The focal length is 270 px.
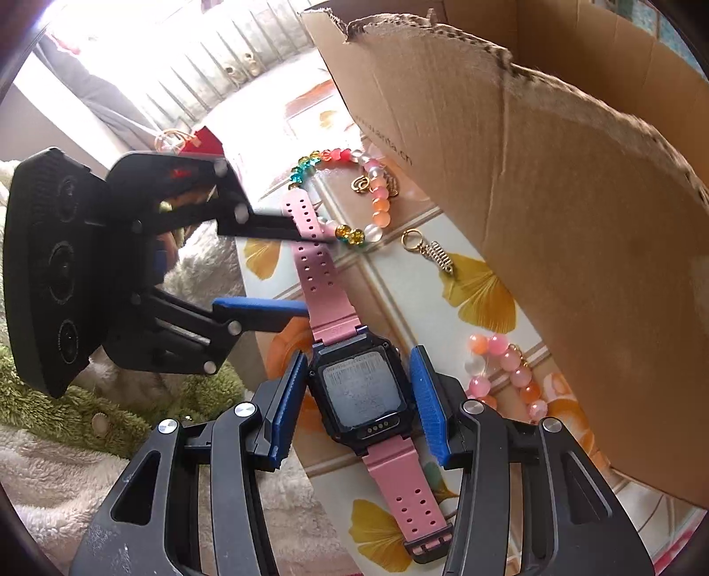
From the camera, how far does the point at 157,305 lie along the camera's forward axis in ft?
0.310

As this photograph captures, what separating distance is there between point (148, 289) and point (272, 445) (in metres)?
0.090

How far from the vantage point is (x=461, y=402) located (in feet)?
0.260

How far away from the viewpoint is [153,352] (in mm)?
95

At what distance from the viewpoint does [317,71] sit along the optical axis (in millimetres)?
1188

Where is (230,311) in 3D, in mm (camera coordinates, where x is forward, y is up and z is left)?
(116, -10, 62)

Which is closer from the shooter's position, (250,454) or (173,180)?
(250,454)

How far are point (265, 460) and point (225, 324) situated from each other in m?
0.070

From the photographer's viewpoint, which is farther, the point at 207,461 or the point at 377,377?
the point at 377,377

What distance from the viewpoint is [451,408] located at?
0.255ft

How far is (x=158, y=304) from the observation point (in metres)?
0.095

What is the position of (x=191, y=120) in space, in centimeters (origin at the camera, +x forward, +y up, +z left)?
(178.4, 157.1, 159.9)

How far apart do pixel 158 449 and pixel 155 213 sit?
9.7 cm

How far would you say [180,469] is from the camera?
0.162ft

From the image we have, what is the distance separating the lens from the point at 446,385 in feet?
0.297

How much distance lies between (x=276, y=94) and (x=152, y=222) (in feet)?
5.339

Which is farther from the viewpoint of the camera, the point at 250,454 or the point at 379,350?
the point at 379,350

